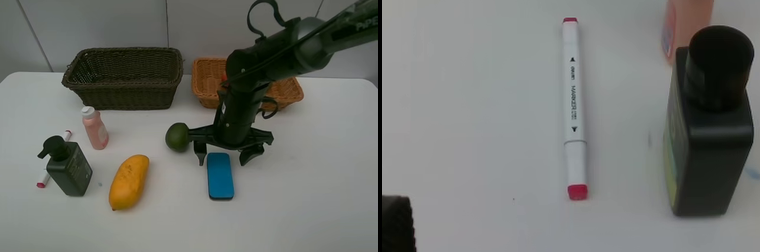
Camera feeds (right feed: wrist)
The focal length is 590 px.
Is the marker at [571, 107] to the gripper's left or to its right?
The marker at [571, 107]? left.
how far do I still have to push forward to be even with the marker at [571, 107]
Roughly 10.6 in.
